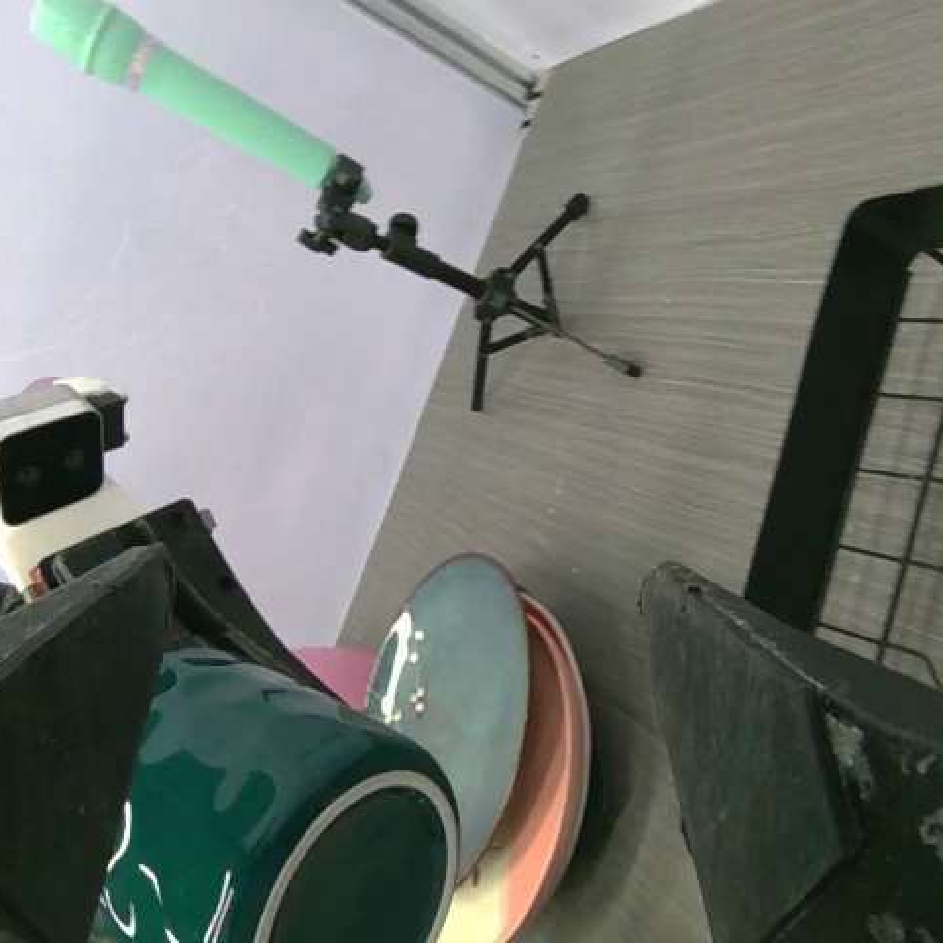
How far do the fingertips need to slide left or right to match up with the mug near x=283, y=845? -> Should be 0.027 metres left.
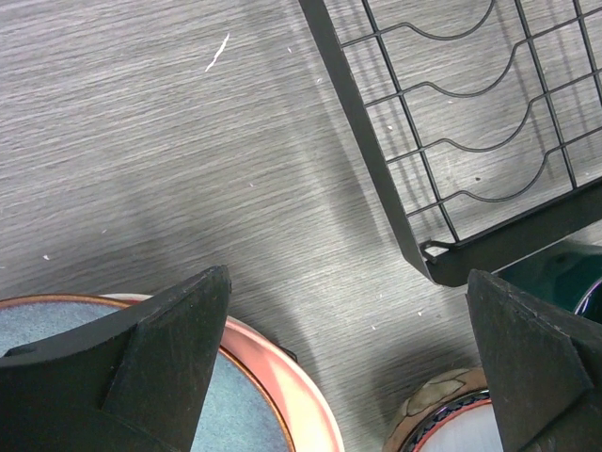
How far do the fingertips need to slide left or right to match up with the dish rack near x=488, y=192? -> Should be 0.098 metres right.
